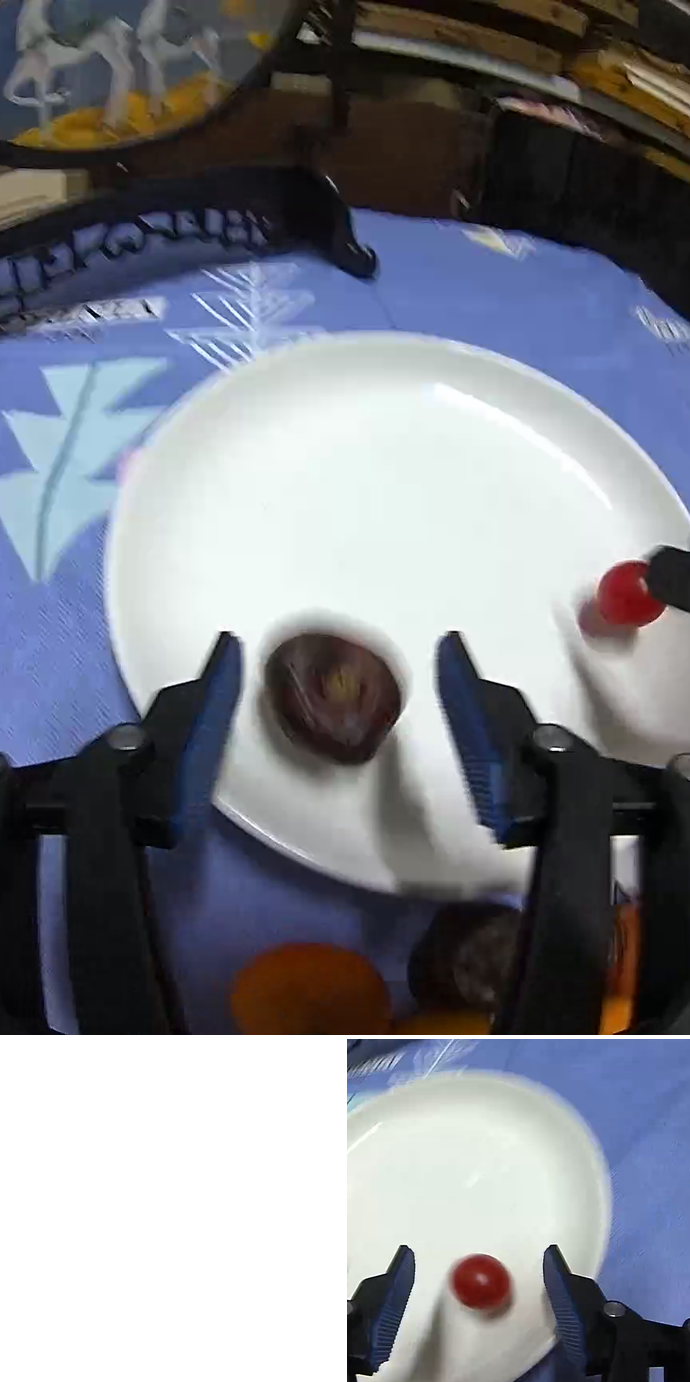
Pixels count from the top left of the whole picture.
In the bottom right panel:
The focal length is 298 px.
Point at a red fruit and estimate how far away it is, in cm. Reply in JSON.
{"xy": [481, 1281], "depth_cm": 13.3}
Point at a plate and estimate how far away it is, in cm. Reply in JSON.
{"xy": [440, 1162], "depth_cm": 23.2}
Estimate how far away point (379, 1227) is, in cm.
21.2
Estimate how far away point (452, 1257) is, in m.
0.181
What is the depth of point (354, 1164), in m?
0.254
